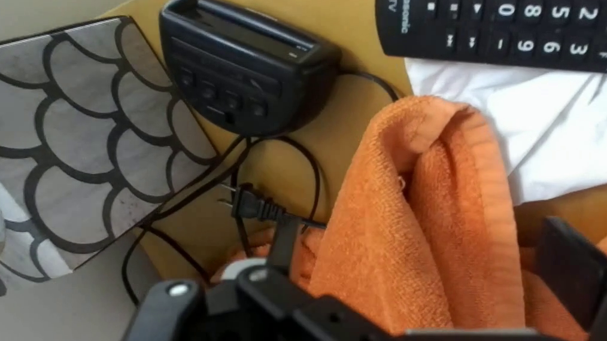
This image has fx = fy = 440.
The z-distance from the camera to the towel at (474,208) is 8.8 inches.
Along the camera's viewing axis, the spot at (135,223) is 10.3 inches out.
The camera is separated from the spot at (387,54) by 8.6 inches.
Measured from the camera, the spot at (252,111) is 9.8 inches away.
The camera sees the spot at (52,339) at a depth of 15.0 inches.
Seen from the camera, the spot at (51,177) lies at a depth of 9.1 inches.
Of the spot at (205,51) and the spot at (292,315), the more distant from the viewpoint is the spot at (205,51).
